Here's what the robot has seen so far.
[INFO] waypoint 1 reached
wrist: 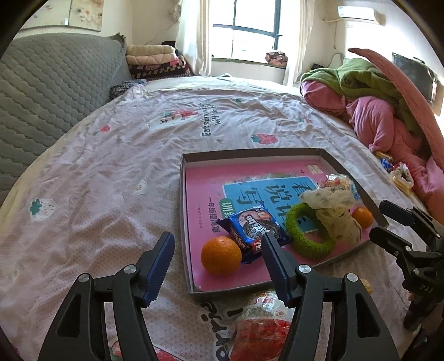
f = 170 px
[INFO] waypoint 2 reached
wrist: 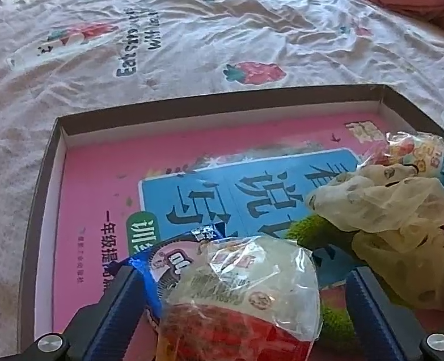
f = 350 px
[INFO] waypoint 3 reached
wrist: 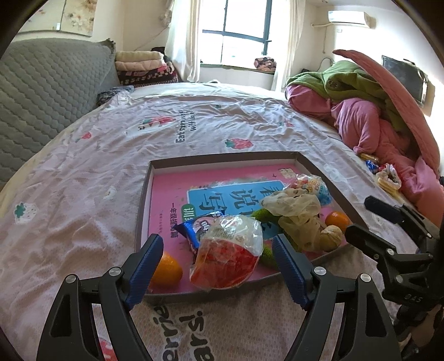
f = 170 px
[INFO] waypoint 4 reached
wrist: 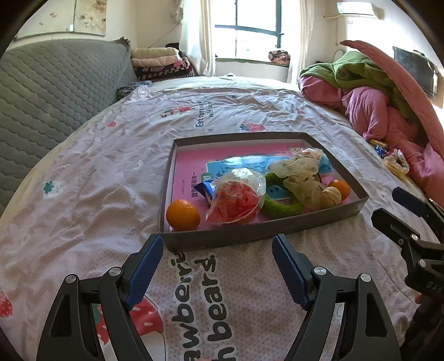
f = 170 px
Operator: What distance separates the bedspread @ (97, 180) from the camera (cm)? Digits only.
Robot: 26.3
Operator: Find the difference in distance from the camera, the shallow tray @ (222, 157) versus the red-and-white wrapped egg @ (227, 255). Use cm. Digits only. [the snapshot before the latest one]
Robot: 19.5
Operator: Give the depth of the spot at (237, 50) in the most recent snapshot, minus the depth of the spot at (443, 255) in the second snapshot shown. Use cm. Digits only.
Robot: 234.6
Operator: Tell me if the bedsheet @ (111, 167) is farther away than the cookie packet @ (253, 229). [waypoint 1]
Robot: Yes.
